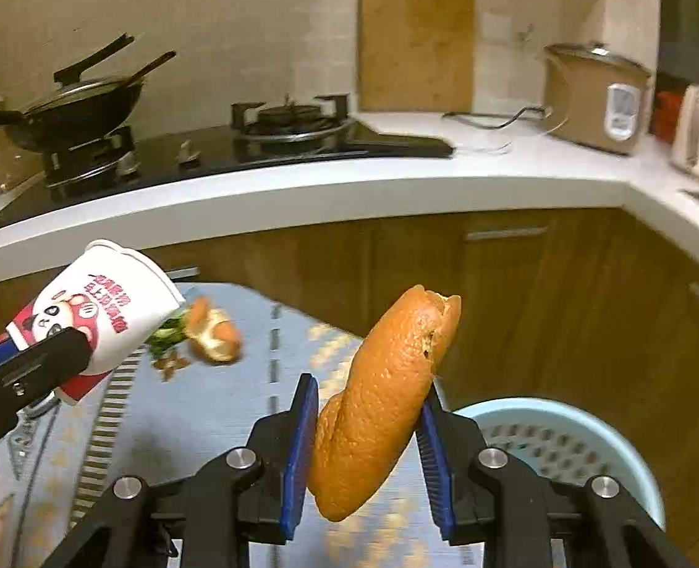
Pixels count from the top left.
Euclidean distance the rice cooker at 595,95 to pixel 501,341 (centimeters): 56
camera depth of the wok (centimeters): 48
estimated depth of the cutting board (centimeters): 81
lens-to-white counter at 369,185 distance (centimeters): 43
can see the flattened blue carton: No
measured depth of pixel 209,135 (centimeters): 71
